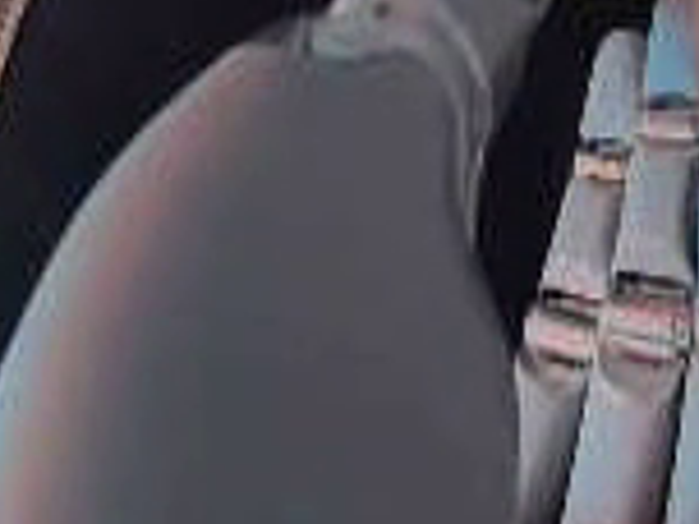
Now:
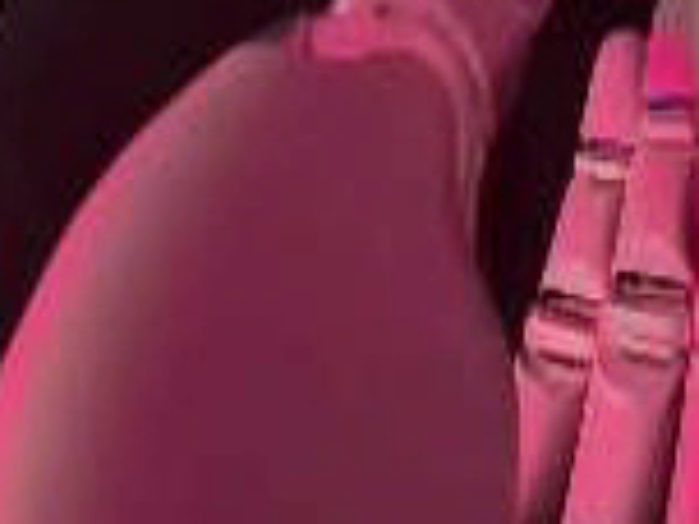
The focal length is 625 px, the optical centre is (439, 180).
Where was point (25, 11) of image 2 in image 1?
[46, 39]
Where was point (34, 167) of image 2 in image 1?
[56, 197]
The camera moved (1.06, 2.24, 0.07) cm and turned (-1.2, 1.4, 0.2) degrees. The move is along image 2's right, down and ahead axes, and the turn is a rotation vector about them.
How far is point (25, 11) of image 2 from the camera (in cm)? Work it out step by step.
Same point in image 1: (46, 39)
Lens distortion: too large to triangulate
Depth ≈ 108.8 cm
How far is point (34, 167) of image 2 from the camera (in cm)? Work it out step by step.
Same point in image 1: (56, 197)
Lens distortion: too large to triangulate
Depth ≈ 93.4 cm
